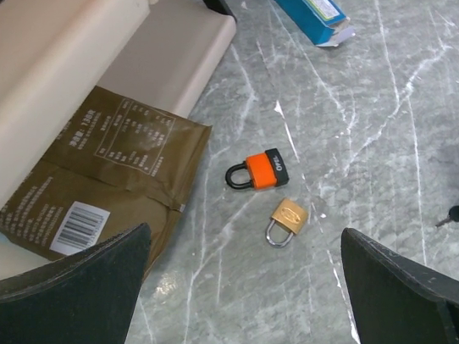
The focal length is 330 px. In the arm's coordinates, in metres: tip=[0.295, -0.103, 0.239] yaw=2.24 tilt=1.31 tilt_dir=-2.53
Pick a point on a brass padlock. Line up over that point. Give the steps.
Brass padlock: pixel (288, 215)
Where the gripper would land: (207, 297)
Gap right in the picture ≈ 0.086 m
Gap up in the picture ≈ 0.095 m
Picture right, in the arm's axes = (cos(yaw), sin(yaw)) = (cos(2.24), sin(2.24)) = (-0.620, 0.784)
Picture up, in the arm's axes = (-sin(yaw), cos(yaw)) = (-0.784, -0.620)
Move = gap right × picture right + gap up × picture up = 0.086 × (-0.620, 0.784) + 0.095 × (-0.784, -0.620) = (-0.128, 0.009) m
New position = tip + move = (0.295, -0.103) + (-0.128, 0.009) = (0.167, -0.094) m
Distance to move = √((-0.128)² + 0.009²) = 0.128 m
Already lined up (within 0.02 m)? 0.128 ≥ 0.02, so no
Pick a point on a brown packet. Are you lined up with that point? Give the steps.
Brown packet: pixel (79, 198)
Where the gripper would land: (207, 297)
Gap right in the picture ≈ -0.128 m
Gap up in the picture ≈ 0.074 m
Picture right, in the arm's axes = (cos(yaw), sin(yaw)) = (cos(2.24), sin(2.24)) = (-0.620, 0.784)
Picture up, in the arm's axes = (-sin(yaw), cos(yaw)) = (-0.784, -0.620)
Move = gap right × picture right + gap up × picture up = -0.128 × (-0.620, 0.784) + 0.074 × (-0.784, -0.620) = (0.021, -0.146) m
New position = tip + move = (0.295, -0.103) + (0.021, -0.146) = (0.316, -0.249) m
Distance to move = √(0.021² + (-0.146)²) = 0.148 m
Lined up (within 0.02 m)? 0.148 ≥ 0.02, so no
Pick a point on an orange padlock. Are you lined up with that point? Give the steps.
Orange padlock: pixel (268, 170)
Where the gripper would land: (207, 297)
Gap right in the picture ≈ 0.059 m
Gap up in the picture ≈ 0.146 m
Picture right, in the arm's axes = (cos(yaw), sin(yaw)) = (cos(2.24), sin(2.24)) = (-0.620, 0.784)
Picture up, in the arm's axes = (-sin(yaw), cos(yaw)) = (-0.784, -0.620)
Move = gap right × picture right + gap up × picture up = 0.059 × (-0.620, 0.784) + 0.146 × (-0.784, -0.620) = (-0.151, -0.044) m
New position = tip + move = (0.295, -0.103) + (-0.151, -0.044) = (0.144, -0.147) m
Distance to move = √((-0.151)² + (-0.044)²) = 0.157 m
Lined up (within 0.02 m)? 0.157 ≥ 0.02, so no
